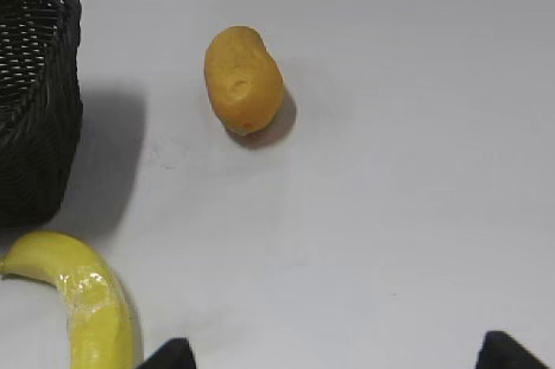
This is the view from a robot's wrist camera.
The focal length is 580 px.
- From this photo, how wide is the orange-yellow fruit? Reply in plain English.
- A grasp on the orange-yellow fruit requires a jaw opening of about 0.059 m.
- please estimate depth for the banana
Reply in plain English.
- From where the picture was taken, the banana is about 0.341 m away.
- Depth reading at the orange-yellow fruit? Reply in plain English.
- Relative to the camera, the orange-yellow fruit sits at a depth of 0.440 m.
